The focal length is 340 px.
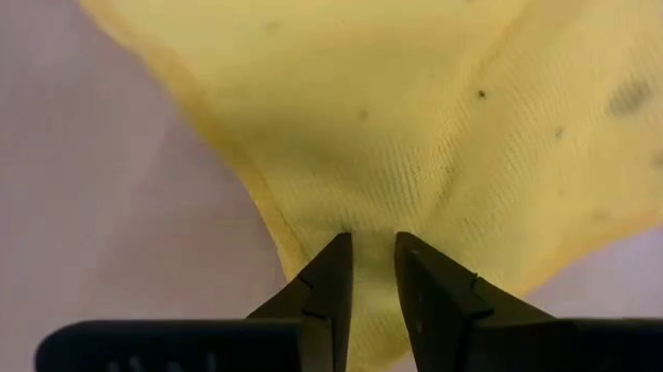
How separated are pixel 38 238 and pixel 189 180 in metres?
0.048

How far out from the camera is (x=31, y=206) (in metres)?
0.104

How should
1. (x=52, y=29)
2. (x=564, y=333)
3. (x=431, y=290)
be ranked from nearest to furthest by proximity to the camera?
(x=564, y=333) < (x=431, y=290) < (x=52, y=29)

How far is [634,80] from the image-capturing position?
110 millimetres

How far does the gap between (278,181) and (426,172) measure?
0.047 meters

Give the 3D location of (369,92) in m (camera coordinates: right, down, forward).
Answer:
(0.012, -0.029, 0.106)

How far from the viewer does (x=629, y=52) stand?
0.361 feet

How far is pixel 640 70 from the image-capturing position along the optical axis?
11.0 centimetres

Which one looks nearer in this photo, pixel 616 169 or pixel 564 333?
pixel 564 333

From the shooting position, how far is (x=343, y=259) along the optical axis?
0.270 ft

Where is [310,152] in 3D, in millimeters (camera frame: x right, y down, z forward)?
(-7, -11, 108)

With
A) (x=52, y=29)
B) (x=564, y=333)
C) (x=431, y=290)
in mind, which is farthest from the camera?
(x=52, y=29)

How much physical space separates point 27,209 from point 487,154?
143 mm

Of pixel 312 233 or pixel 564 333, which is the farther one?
pixel 312 233

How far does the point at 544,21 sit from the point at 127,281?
15.5 centimetres

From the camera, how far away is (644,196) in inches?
4.55

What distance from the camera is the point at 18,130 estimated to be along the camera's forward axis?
10.3 centimetres

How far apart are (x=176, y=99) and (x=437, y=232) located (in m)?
0.092

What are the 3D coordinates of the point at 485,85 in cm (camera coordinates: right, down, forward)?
(4.8, -3.2, 10.7)

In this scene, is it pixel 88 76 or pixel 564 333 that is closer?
pixel 564 333

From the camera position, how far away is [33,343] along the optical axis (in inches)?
4.16

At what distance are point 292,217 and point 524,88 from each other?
0.274 feet

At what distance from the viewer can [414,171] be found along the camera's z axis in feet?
0.351
